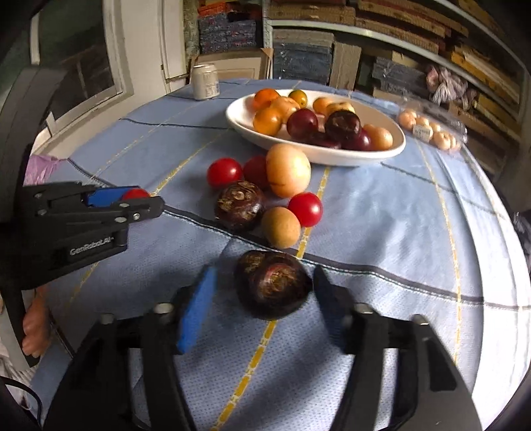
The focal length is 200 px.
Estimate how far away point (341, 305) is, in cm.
7.5
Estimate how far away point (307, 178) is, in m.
0.17
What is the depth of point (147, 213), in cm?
14.2
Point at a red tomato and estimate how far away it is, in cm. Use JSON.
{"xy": [305, 205], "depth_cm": 14.9}
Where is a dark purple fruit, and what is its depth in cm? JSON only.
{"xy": [341, 126], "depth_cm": 17.7}
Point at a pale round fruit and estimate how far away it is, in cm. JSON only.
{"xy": [281, 226], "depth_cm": 13.6}
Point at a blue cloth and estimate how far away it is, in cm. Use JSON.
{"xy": [415, 231], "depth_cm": 15.6}
